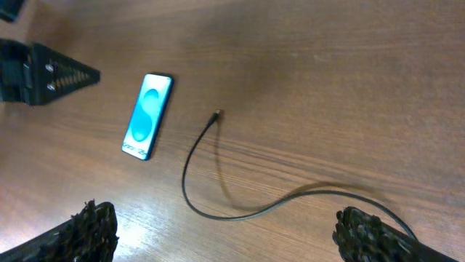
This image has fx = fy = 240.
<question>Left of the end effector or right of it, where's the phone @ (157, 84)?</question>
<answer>Left</answer>
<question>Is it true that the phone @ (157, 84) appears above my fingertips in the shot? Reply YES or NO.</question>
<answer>YES</answer>
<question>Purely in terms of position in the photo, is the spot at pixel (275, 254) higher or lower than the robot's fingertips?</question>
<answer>Lower</answer>
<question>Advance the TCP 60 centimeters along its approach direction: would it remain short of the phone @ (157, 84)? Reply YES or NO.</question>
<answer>NO</answer>
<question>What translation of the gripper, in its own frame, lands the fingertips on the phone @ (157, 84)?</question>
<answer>Left: 14.0 centimeters, down: 3.4 centimeters, forward: 36.7 centimeters</answer>
